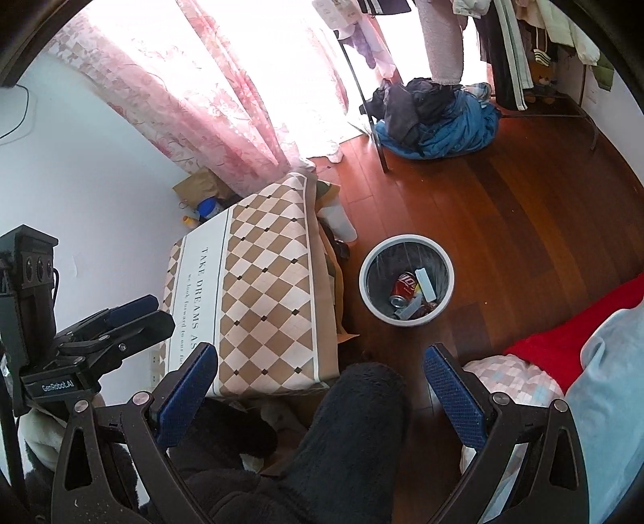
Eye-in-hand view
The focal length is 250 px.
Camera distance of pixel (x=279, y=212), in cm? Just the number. 65
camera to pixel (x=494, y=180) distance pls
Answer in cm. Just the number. 84
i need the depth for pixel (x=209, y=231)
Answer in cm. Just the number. 78
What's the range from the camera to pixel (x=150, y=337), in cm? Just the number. 12
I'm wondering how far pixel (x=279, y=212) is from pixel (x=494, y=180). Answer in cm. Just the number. 94
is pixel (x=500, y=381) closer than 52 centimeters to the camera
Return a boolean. true
